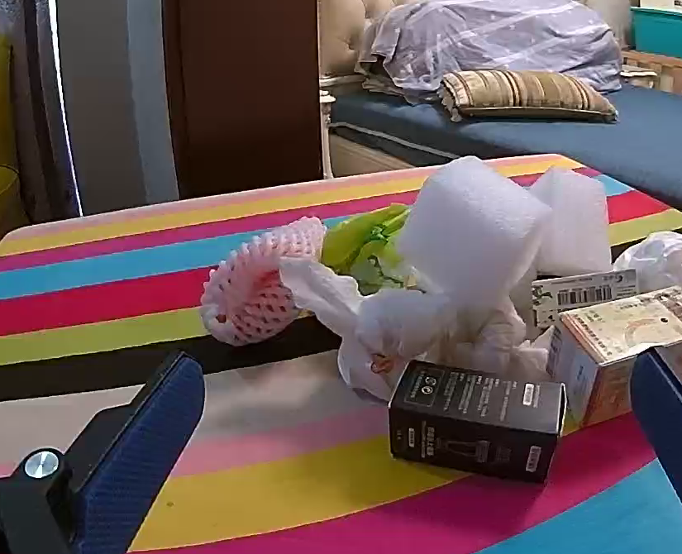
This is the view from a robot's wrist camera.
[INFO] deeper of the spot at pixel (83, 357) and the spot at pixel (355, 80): The spot at pixel (355, 80).
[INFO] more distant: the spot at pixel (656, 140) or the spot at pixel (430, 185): The spot at pixel (656, 140).
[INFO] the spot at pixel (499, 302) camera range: 0.283 metres.
